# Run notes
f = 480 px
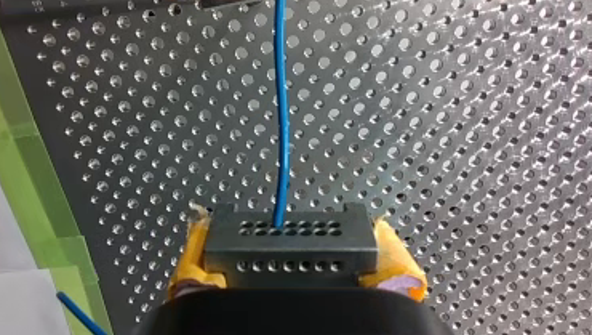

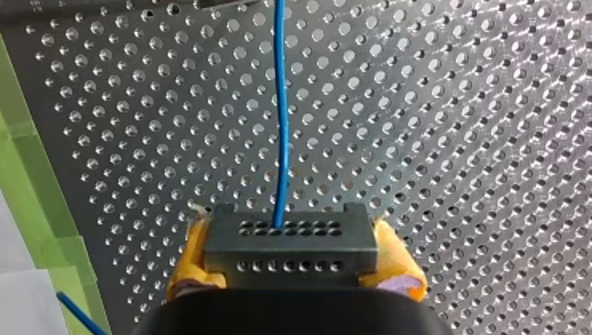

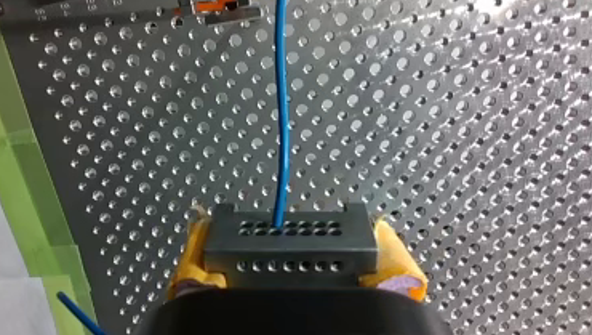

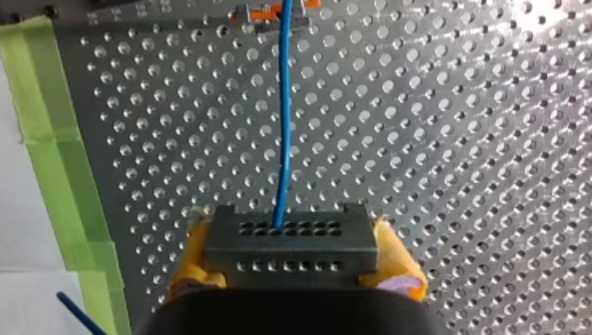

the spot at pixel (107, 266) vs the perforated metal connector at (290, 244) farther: The spot at pixel (107, 266).
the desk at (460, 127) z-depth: 375 millimeters.
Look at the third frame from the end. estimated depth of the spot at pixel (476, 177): 390 millimeters.
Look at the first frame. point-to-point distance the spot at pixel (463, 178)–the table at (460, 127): 43 millimeters.
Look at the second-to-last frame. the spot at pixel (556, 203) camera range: 396 millimeters.
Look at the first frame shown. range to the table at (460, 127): 377 millimeters.
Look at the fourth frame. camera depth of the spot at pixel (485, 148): 378 millimeters.
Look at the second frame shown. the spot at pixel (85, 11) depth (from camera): 354 millimeters.
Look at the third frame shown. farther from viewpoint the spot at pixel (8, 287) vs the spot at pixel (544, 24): The spot at pixel (8, 287).
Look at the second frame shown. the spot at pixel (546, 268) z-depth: 420 millimeters.
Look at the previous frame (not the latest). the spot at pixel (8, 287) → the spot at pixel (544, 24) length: 489 millimeters.
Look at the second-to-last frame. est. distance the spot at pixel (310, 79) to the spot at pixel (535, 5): 167 millimeters.
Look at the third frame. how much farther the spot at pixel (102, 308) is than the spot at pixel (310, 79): 62 millimeters.
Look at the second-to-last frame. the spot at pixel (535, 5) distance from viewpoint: 351 millimeters.
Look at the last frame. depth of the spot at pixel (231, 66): 375 millimeters.
